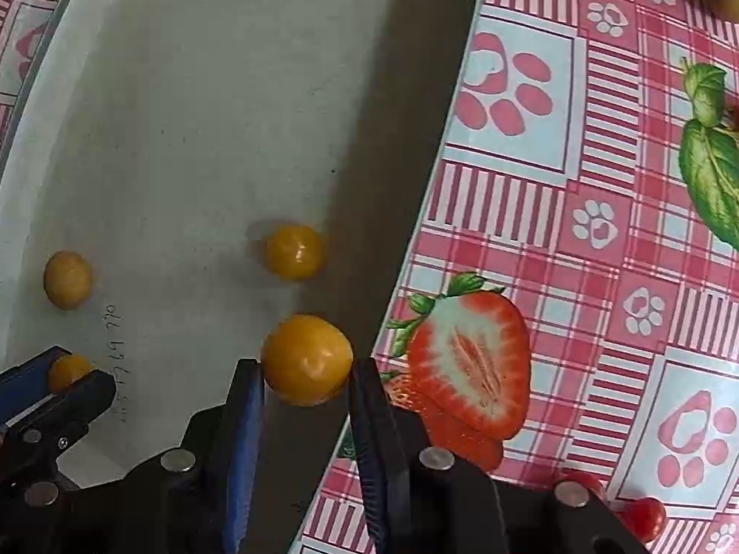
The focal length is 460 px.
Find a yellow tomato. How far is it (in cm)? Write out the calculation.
Position in the image: (304, 354)
Edges: (271, 333), (340, 387)
Apparent span = √((340 − 271)² + (387 − 333)²) = 88 px
Physical span ≈ 2.3 cm
Distance from the camera = focal length × physical span / apparent span = 460 × 2.3 / 88 = 12.0 cm
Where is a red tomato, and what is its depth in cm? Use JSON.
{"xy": [645, 517], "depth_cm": 12.2}
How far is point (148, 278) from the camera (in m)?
0.202
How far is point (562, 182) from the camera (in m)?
0.155
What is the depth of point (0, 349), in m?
0.233
